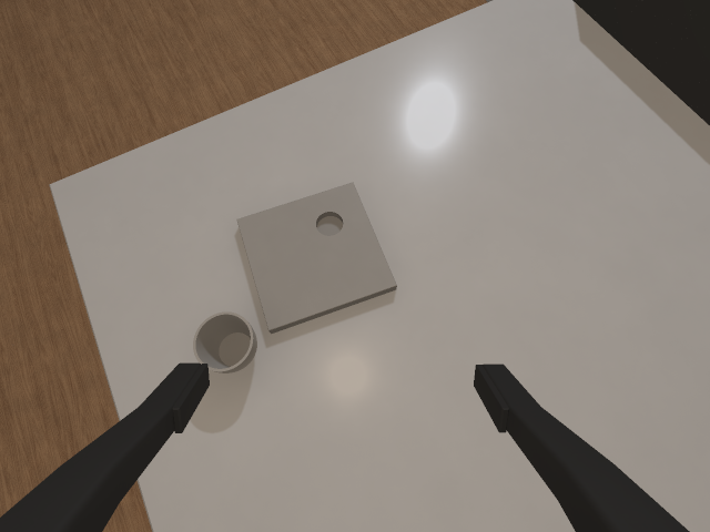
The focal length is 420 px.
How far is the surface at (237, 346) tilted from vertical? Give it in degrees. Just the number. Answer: 90
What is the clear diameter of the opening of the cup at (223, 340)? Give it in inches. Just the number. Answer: 1.8
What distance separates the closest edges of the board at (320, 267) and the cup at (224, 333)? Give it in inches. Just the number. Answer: 0.5
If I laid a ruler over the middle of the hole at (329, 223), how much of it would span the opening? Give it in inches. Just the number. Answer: 1.1
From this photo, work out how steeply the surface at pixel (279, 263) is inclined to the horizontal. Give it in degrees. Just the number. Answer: 0
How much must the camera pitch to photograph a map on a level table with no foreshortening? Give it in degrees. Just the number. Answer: 22
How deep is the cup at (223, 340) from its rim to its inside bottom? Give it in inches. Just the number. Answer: 1.5
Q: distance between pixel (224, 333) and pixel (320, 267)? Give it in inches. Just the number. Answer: 4.2
